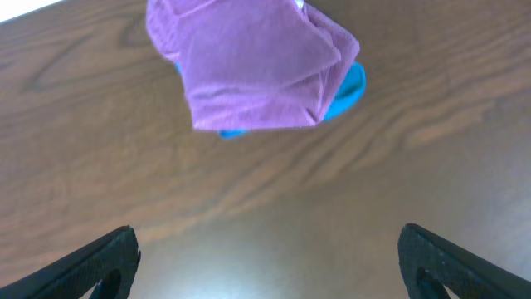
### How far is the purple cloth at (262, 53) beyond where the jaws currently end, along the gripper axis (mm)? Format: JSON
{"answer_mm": 214}

